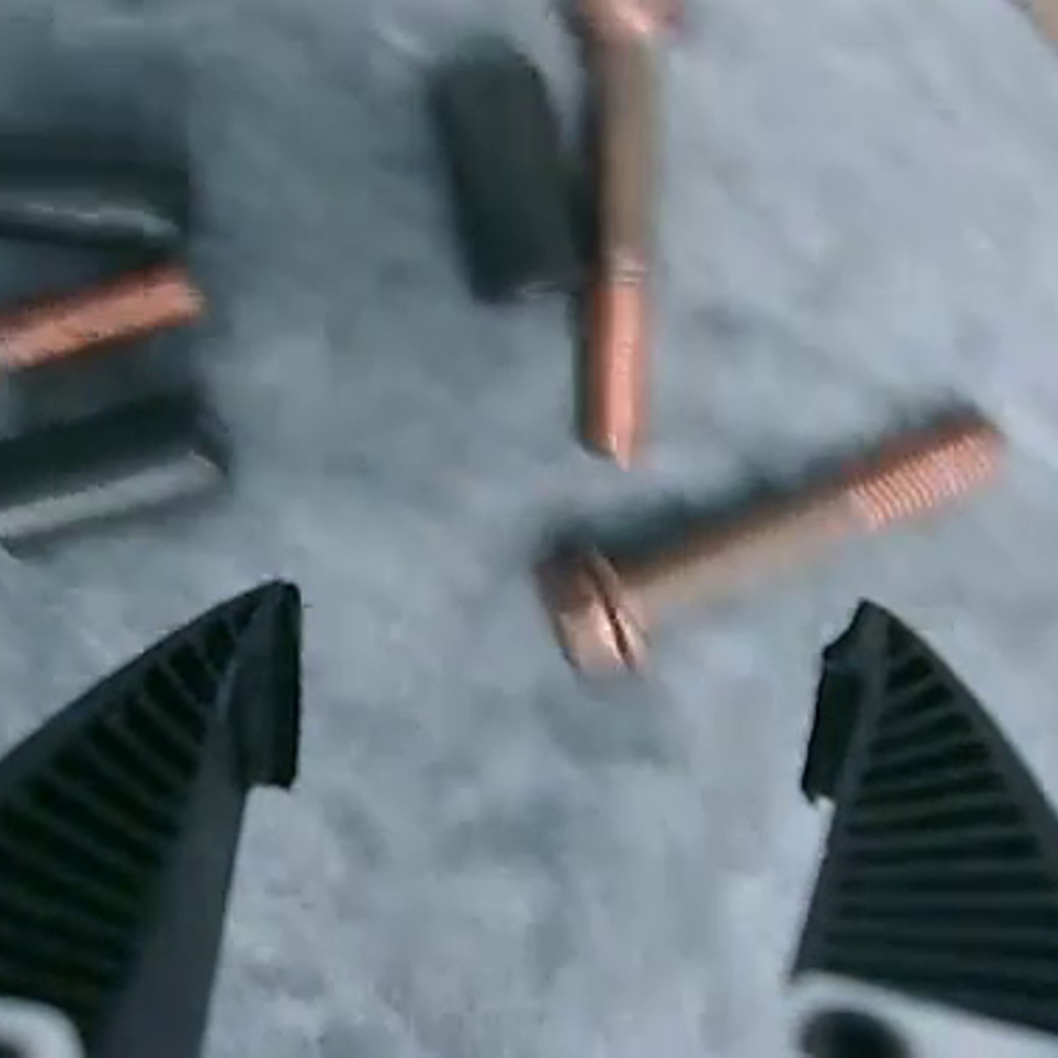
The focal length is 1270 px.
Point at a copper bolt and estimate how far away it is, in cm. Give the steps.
Pixel: (603, 595)
Edge pixels: (556, 624), (995, 473)
Span in pixels = √((995 - 556)² + (624 - 473)²) = 464 px
Physical span ≈ 7.3 cm
Distance from the camera = focal length × physical span / span in pixels = 1270 × 7.3 / 464 = 20.0 cm
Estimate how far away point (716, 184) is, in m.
0.200
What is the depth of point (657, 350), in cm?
19.7
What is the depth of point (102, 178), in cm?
18.9
